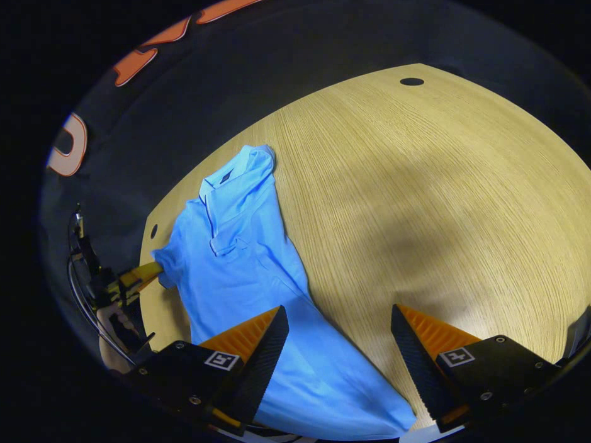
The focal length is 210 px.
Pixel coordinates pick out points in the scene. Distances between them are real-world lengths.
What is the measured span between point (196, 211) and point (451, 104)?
1.713 ft

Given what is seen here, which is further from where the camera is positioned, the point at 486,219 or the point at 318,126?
the point at 318,126

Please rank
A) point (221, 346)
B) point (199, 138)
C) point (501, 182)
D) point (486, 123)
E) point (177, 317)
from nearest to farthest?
point (221, 346) → point (501, 182) → point (486, 123) → point (177, 317) → point (199, 138)

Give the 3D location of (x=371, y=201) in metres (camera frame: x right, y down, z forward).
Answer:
(0.081, -0.025, 0.204)

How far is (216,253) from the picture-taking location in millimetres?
283

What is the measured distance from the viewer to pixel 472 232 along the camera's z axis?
13.0cm

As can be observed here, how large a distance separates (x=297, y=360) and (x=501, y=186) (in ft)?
0.982

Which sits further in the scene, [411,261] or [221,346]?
[411,261]

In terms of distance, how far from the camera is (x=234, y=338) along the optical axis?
9.7 centimetres

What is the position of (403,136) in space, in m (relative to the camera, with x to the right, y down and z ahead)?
(0.138, -0.131, 0.218)

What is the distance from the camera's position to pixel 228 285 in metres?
0.256

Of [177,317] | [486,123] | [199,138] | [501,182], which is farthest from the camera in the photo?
[199,138]

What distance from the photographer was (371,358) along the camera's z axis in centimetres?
13.2

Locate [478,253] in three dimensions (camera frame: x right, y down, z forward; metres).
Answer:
(0.157, 0.032, 0.120)

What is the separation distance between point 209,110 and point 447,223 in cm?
52.5

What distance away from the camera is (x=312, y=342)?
15.9 centimetres

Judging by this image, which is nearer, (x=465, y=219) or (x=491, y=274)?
(x=491, y=274)

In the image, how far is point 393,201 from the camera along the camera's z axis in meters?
0.189

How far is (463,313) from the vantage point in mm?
106

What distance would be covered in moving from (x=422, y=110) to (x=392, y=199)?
0.196 meters

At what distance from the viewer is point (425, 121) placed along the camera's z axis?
0.688 ft

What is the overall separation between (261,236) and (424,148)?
0.242m

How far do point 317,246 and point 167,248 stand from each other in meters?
0.406
